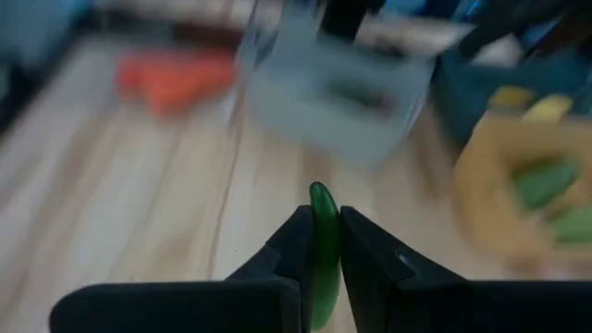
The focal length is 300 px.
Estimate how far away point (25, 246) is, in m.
0.253
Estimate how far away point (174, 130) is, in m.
0.346
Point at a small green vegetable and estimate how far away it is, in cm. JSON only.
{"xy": [546, 180], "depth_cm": 32.7}
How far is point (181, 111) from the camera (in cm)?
36.4
